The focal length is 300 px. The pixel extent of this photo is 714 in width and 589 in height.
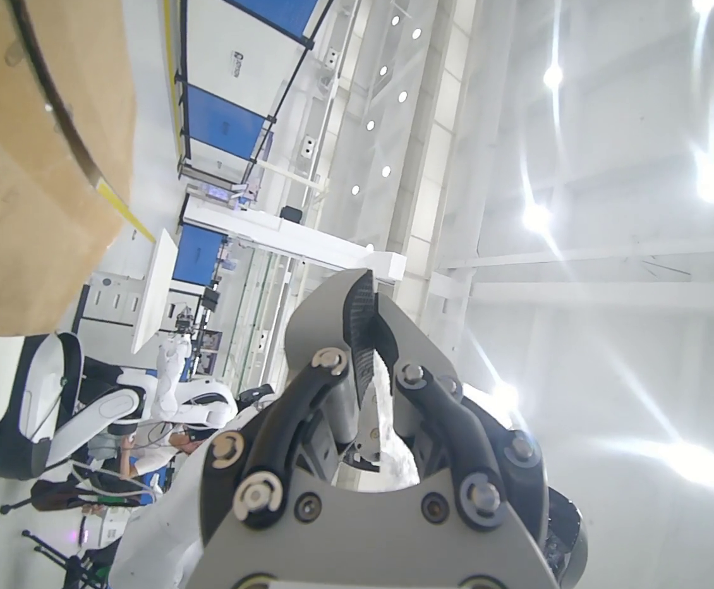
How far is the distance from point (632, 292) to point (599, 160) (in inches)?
77.71

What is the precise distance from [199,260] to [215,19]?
15.068 ft

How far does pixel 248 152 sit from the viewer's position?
458.6cm

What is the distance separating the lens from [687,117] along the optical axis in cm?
312.2

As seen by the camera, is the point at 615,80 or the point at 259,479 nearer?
the point at 259,479

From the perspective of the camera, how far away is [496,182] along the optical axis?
18.042 feet

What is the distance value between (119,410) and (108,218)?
1837mm

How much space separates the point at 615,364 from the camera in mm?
3677

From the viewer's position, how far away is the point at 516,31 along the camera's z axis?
210.14 inches

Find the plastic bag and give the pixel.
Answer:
(391, 438)

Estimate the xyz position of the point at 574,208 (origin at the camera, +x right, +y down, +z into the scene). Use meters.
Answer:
(3.310, -1.309, 4.336)

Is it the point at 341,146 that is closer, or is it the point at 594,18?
the point at 594,18

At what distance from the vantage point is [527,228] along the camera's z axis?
4.874 metres

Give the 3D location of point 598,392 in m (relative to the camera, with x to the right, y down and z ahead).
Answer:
(3.255, 1.331, 3.789)

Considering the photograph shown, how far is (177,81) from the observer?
10.870ft

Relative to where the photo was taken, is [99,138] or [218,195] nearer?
[99,138]

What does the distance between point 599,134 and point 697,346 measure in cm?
316.5

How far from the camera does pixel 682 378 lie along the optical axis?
3.075 m
